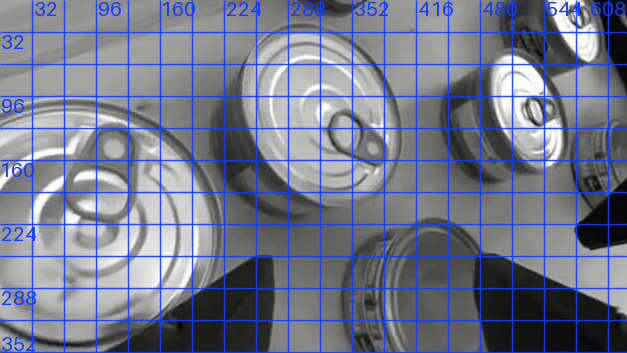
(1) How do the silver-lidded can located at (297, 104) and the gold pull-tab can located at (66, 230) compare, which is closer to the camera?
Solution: gold pull-tab can
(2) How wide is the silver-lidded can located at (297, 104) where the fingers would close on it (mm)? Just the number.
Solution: 93
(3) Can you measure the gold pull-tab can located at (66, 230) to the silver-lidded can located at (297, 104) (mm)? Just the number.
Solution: 106
